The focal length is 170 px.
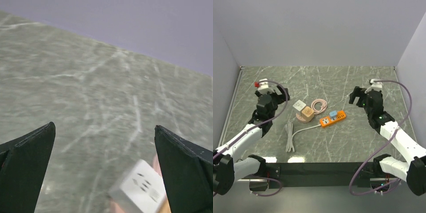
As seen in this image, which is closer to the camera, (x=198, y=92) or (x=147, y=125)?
(x=147, y=125)

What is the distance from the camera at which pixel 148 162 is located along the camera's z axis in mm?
363

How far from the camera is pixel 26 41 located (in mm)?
426

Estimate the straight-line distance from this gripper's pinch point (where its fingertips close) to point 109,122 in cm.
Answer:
23.5

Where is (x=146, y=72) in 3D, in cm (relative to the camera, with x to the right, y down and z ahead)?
(11.8, -9.8, 50.6)

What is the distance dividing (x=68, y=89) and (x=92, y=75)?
7.5 centimetres

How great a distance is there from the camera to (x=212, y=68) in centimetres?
58.1

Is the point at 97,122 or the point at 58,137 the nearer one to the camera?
the point at 58,137

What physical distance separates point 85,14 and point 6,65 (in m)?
0.234

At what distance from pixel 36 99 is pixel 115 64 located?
9.23 inches

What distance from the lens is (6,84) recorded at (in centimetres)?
35.5

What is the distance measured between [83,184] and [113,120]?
14.6 cm

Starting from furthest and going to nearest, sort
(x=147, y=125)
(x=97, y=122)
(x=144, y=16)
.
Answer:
(x=144, y=16) → (x=147, y=125) → (x=97, y=122)

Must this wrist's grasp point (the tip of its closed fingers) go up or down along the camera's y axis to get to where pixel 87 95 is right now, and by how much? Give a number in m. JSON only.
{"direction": "up", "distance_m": 0.045}

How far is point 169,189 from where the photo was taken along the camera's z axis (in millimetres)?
109

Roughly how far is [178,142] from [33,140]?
8.9cm

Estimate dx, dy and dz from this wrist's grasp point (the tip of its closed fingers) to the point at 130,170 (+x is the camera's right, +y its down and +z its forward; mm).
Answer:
(38, 78, 110)

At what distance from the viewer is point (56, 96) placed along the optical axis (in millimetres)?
376

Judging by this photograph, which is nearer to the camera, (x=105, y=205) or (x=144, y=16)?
(x=105, y=205)

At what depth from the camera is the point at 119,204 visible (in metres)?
0.274

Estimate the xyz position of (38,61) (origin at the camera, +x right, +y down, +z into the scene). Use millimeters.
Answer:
(-158, -105, 408)

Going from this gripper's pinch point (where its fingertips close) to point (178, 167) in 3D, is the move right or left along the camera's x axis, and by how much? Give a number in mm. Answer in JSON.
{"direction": "right", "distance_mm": 42}

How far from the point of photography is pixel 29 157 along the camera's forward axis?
0.105m

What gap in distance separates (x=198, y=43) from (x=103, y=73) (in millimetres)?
303

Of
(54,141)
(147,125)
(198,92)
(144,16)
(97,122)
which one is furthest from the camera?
(198,92)

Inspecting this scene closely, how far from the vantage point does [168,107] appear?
1.519ft

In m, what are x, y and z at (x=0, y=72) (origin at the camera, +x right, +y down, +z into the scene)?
(-0.220, -0.070, 0.364)
